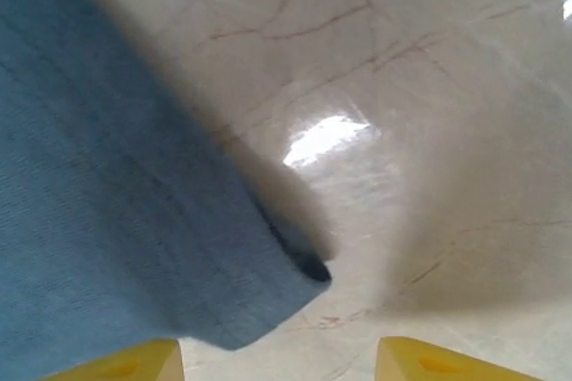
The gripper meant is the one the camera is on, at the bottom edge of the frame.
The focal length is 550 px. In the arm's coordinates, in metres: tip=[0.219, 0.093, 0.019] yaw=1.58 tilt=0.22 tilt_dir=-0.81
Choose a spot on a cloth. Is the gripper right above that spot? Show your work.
Cloth: pixel (32, 216)
Going straight down, the gripper lands at: (285, 319)
Offset right in the image ≈ -0.044 m
Offset up in the image ≈ 0.021 m
Image right, in the arm's axes = (cos(yaw), sin(yaw)) = (cos(1.58), sin(1.58)) = (-0.009, 1.000)
Image up, in the arm's axes = (-sin(yaw), cos(yaw)) = (-1.000, -0.009)
Move = offset right × image right + offset up × image up = -0.044 × (-0.009, 1.000) + 0.021 × (-1.000, -0.009) = (-0.021, -0.044) m
Target = tip + move = (0.219, 0.093) + (-0.021, -0.044) = (0.198, 0.049) m
Distance to move = √((-0.021)² + (-0.044)²) = 0.049 m
Lined up (within 0.02 m)? 0.049 ≥ 0.02, so no
